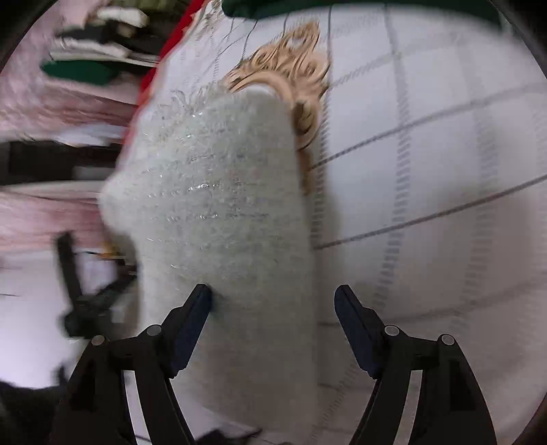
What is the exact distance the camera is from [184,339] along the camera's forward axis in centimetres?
7.6

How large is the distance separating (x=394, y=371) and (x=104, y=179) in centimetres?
212.4

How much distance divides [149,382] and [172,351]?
0.065ft

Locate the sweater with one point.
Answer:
(219,192)

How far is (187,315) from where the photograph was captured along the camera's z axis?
0.278ft

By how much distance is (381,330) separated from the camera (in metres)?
0.069

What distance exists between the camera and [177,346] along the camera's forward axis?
6.8cm

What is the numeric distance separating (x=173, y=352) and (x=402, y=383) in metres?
0.081

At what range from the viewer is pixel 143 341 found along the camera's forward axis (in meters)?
0.062

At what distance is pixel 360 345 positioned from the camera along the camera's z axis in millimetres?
72

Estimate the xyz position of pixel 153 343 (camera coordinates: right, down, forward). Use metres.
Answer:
(-0.045, 0.043, 0.061)

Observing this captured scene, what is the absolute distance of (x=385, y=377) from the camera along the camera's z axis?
47 mm

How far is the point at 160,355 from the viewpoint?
6.0cm

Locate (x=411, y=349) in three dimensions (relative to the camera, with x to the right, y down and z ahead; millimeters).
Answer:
(52, 44, 55)
